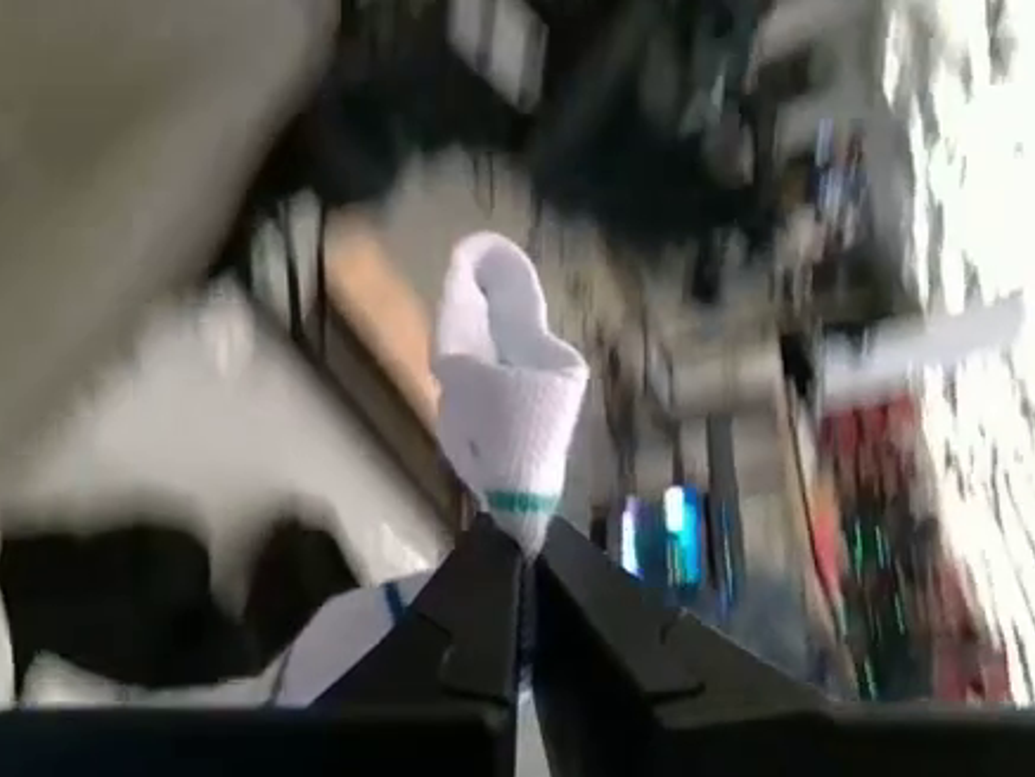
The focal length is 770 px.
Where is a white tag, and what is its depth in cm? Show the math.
Position in the image: (508, 43)
Endpoints: (460, 55), (543, 55)
Apparent span = 543 − 460 = 83 px
Actual span ≈ 2.8 cm
Depth = focal length × actual span ÷ apparent span = 770 × 2.8 ÷ 83 = 26.0 cm
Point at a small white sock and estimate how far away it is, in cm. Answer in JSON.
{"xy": [500, 453], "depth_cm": 10.0}
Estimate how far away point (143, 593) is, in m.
0.355
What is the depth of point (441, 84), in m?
0.268
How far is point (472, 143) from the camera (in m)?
0.275
